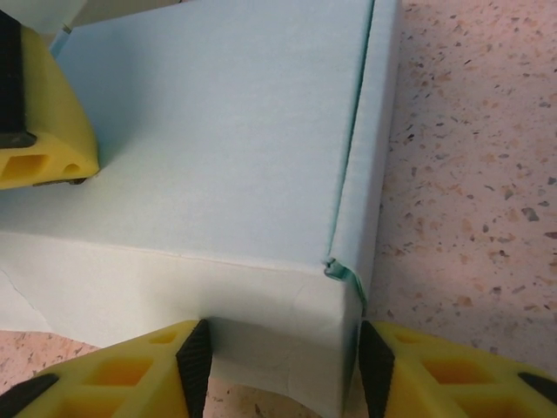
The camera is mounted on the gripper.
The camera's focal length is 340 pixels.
Q: Camera-to-box located at <218, 131> range?
A) 9.7cm B) 20.4cm
A: A
Q: Depth estimate for point <432, 301>, please.
A) 1.2cm B) 9.8cm C) 4.9cm D) 2.4cm
A: B
Q: How far away does point <435, 249> sit from the point where this was shot?
A) 7.1cm B) 10.4cm
A: B
